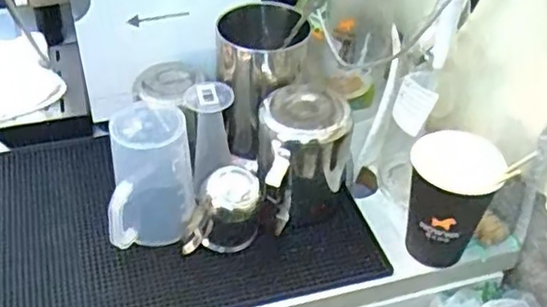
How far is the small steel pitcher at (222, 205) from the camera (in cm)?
66.8
